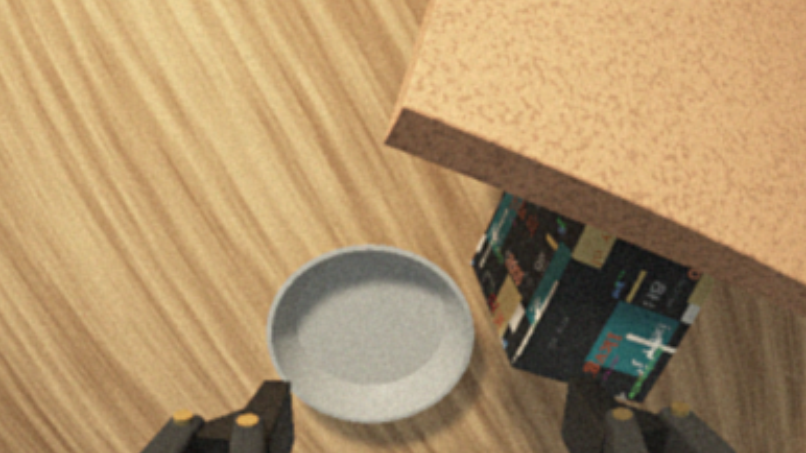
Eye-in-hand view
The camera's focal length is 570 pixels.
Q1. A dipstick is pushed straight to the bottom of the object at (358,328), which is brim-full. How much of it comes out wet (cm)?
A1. About 1.5cm.

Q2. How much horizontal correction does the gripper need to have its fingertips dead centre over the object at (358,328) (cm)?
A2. About 3.5cm.

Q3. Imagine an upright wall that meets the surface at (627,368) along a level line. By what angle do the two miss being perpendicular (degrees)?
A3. About 0 deg.

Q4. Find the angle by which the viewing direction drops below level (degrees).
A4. About 70 deg.

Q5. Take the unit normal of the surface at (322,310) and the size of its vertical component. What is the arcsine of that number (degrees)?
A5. About 90 deg.

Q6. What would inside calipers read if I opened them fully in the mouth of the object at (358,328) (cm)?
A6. About 8.4cm.

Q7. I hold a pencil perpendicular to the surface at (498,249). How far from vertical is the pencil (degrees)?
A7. About 90 deg.

